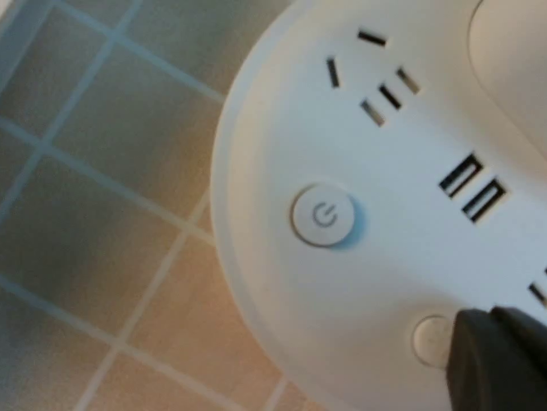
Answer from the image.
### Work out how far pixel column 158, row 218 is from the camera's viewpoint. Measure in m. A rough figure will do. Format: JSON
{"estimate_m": 0.15}

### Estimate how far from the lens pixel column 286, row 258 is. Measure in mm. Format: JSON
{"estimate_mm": 125}

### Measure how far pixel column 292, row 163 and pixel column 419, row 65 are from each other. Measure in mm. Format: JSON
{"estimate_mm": 42}

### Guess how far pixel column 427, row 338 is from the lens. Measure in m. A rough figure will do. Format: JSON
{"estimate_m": 0.12}

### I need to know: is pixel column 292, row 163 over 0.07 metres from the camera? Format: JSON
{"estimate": true}

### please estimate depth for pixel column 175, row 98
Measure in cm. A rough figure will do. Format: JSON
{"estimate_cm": 16}

